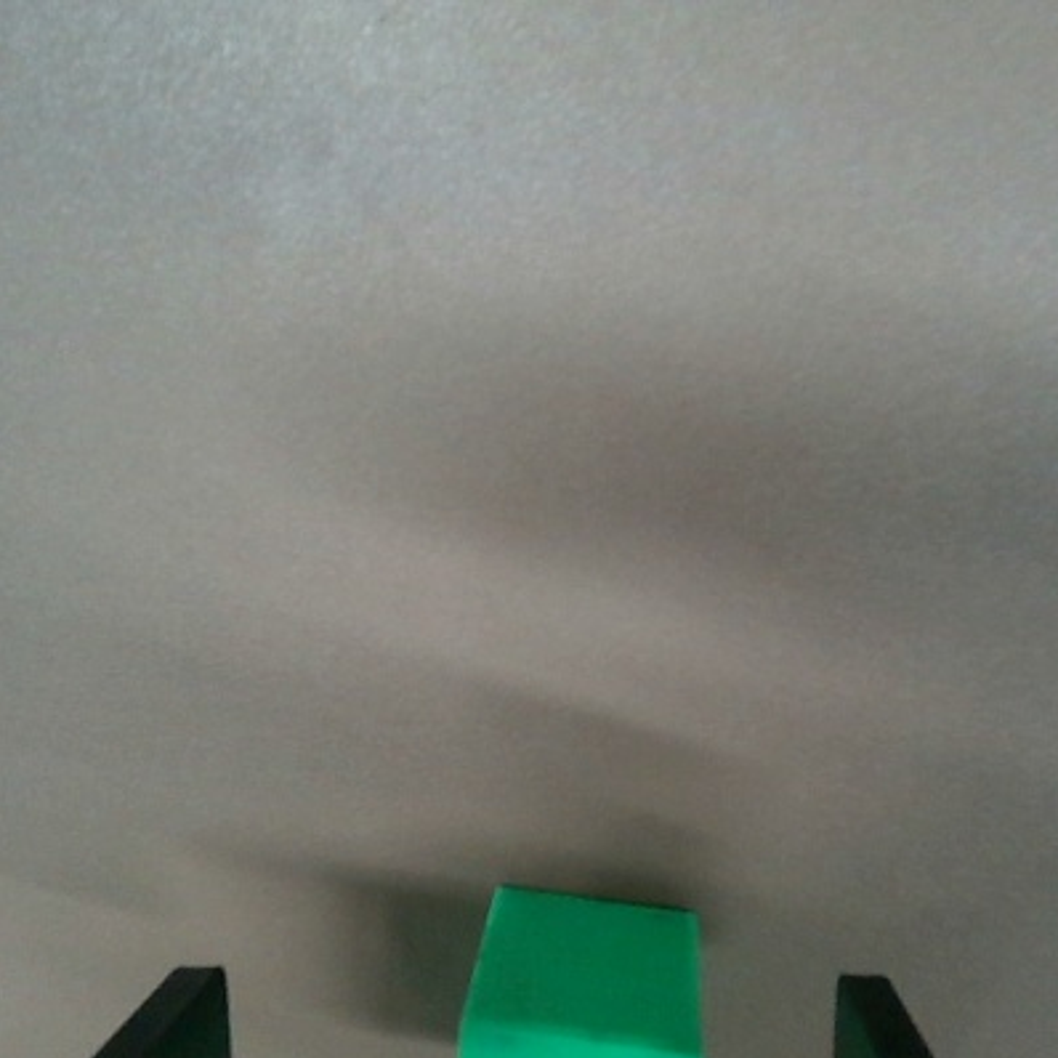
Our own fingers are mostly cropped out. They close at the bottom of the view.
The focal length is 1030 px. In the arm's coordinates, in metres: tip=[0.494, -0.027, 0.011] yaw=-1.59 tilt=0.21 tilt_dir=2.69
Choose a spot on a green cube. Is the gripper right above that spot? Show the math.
Green cube: at (570, 1056)
Spot straight below the gripper: (533, 1038)
Error right in the image: about 0.009 m
Error up in the image: about 0.013 m
Image right, in the arm's axes = (cos(yaw), sin(yaw)) = (cos(-1.59), sin(-1.59)) = (-0.019, -1.000)
Image up, in the arm's axes = (-sin(yaw), cos(yaw)) = (1.000, -0.019)
Move = error right * image right + error up * image up = 0.009 * (-0.019, -1.000) + 0.013 * (1.000, -0.019) = (0.013, -0.009) m
New position = tip + move = (0.494, -0.027) + (0.013, -0.009) = (0.507, -0.036) m
Length of the move = sqrt(0.013^2 + (-0.009)^2) = 0.016 m
Lined up (within 0.02 m)? 0.016 < 0.02, so yes
